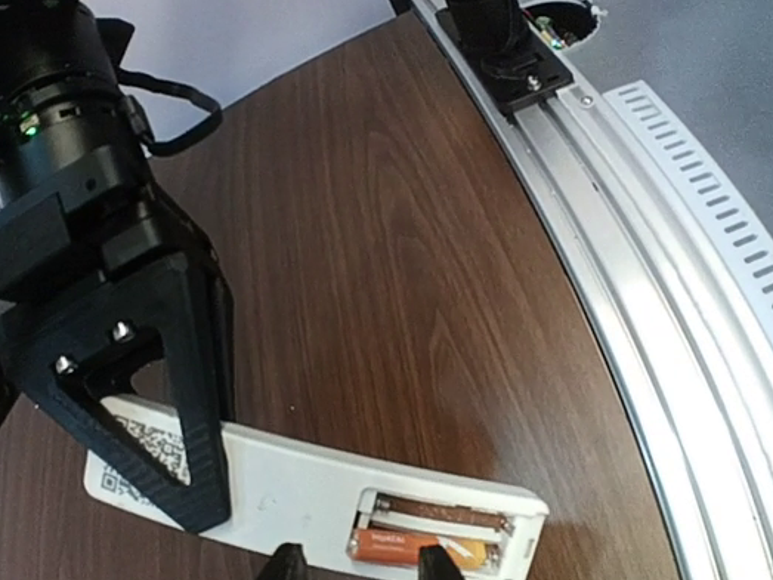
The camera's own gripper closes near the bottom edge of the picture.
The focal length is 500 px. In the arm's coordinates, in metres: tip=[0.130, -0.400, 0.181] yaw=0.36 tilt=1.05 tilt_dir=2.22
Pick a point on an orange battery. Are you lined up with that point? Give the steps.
Orange battery: at (370, 545)
Going straight down, the gripper lands at: (509, 570)
Error right in the picture ≈ -0.016 m
Error up in the picture ≈ 0.007 m
Picture right, in the arm's axes = (cos(yaw), sin(yaw)) = (cos(0.36), sin(0.36)) = (0.936, 0.352)
Picture up, in the arm's axes = (-sin(yaw), cos(yaw)) = (-0.352, 0.936)
Move = error right × picture right + error up × picture up = -0.016 × (0.936, 0.352) + 0.007 × (-0.352, 0.936) = (-0.017, 0.001) m
New position = tip + move = (0.130, -0.400) + (-0.017, 0.001) = (0.113, -0.399) m
Length of the move = √((-0.017)² + 0.001²) = 0.017 m
Lined up (within 0.02 m)? 0.017 < 0.02, so yes
